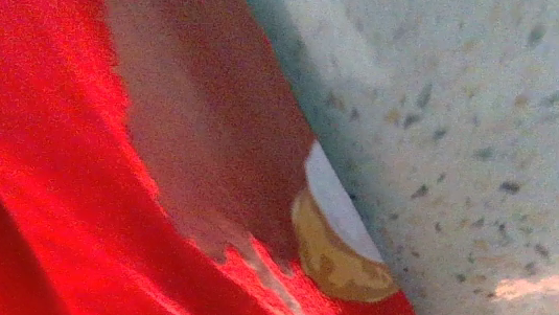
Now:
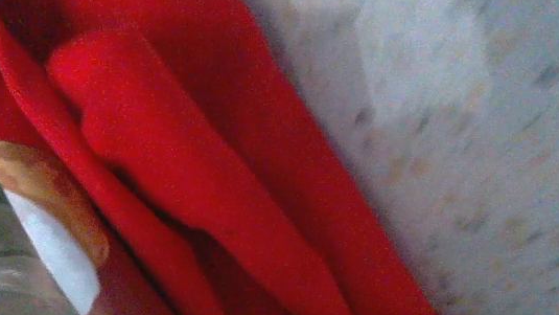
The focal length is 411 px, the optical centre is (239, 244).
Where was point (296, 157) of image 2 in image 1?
out of view
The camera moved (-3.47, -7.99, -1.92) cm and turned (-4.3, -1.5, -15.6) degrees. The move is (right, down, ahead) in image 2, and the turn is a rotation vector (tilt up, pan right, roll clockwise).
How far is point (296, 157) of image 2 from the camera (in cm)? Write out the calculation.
Same point in image 1: out of view, so can't triangulate
Depth ≈ 7.2 cm
